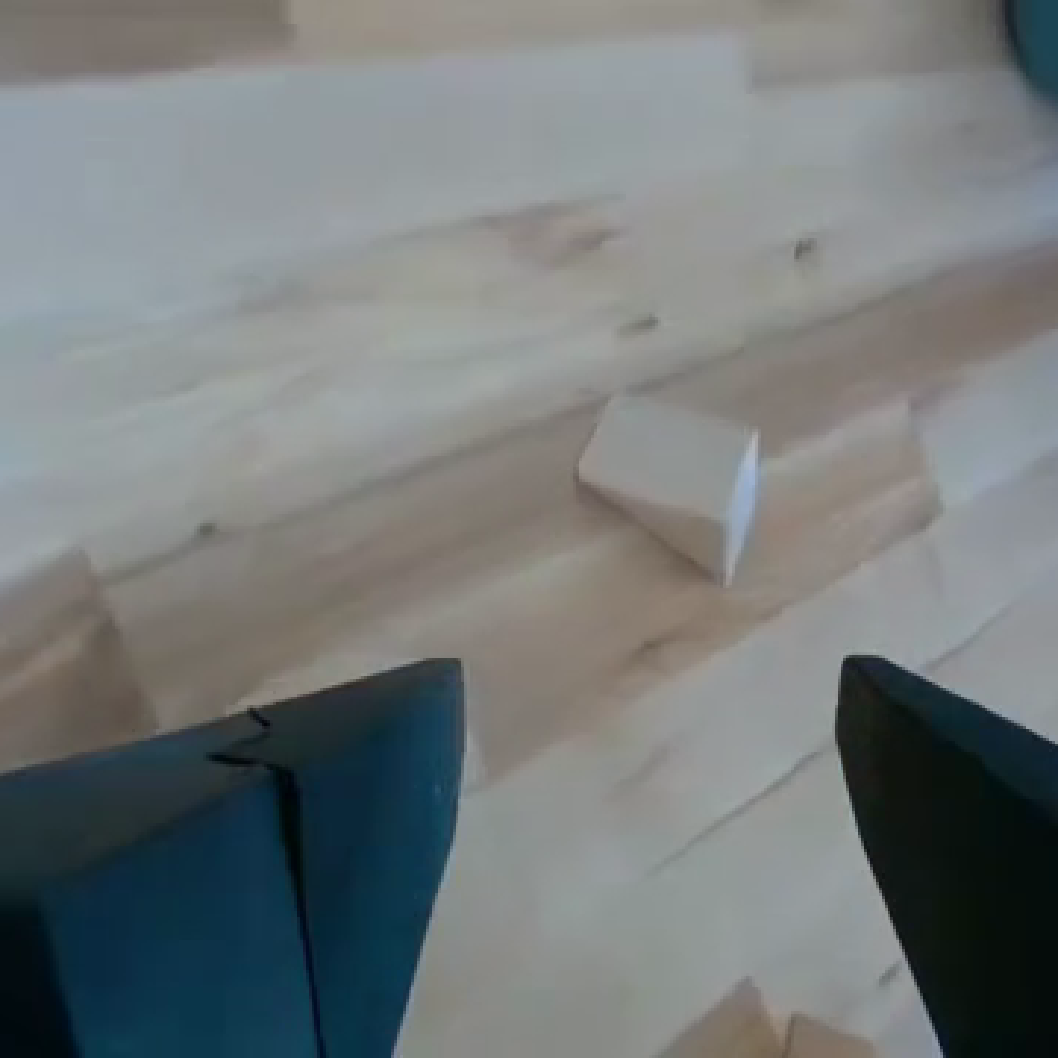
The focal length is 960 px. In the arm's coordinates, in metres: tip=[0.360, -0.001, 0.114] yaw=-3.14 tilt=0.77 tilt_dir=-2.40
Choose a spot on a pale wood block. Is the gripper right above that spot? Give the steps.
Pale wood block: pixel (677, 480)
Where the gripper would land: (298, 688)
Error right in the image: about 0.090 m
Error up in the image: about 0.052 m
Image right, in the arm's axes = (cos(yaw), sin(yaw)) = (cos(-3.14), sin(-3.14)) = (-1.000, -0.002)
Image up, in the arm's axes = (-sin(yaw), cos(yaw)) = (0.002, -1.000)
Move = error right * image right + error up * image up = 0.090 * (-1.000, -0.002) + 0.052 * (0.002, -1.000) = (-0.090, -0.052) m
New position = tip + move = (0.360, -0.001) + (-0.090, -0.052) = (0.270, -0.053) m
Distance to move = sqrt((-0.090)^2 + (-0.052)^2) = 0.104 m
Lined up (within 0.02 m)? 0.104 >= 0.02, so no
